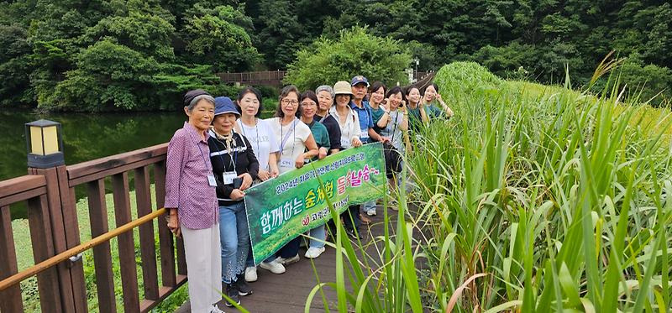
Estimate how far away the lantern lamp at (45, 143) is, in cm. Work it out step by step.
Opposite edges: (45, 119), (45, 168)
Physical span ~ 18.4 cm
Span in the image = 168 - 119 = 49 px
Focal length ~ 450 px
Depth = focal length * physical span / span in the image = 450 * 18.4 / 49 = 169.0 cm
